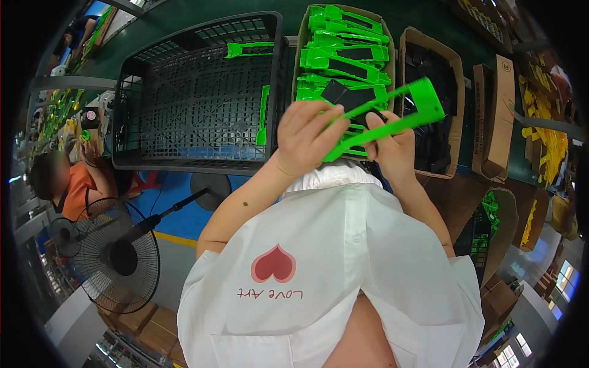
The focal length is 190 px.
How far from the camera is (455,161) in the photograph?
1.365 ft

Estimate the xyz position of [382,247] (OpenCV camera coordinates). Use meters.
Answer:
(0.095, 0.063, 0.196)

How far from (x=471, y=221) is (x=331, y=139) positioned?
741 millimetres

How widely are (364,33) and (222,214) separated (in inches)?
20.60

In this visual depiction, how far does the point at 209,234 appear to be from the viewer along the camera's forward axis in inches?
11.47

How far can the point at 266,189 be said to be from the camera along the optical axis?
11.07 inches

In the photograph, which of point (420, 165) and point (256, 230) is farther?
point (420, 165)

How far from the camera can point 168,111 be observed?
19.50 inches

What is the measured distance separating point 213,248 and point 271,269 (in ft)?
0.461

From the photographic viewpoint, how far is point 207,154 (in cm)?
52.0

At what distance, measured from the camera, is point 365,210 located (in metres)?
0.216

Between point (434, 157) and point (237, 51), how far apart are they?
646mm

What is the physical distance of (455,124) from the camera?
15.78 inches

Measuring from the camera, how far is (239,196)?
0.299 m

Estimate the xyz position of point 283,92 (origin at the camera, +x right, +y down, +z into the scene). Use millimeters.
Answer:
(-41, -269, 461)

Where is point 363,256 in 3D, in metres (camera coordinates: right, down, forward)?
(0.068, 0.067, 0.182)

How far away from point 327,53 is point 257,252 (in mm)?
400

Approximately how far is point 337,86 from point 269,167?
154 mm

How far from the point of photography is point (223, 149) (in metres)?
0.516
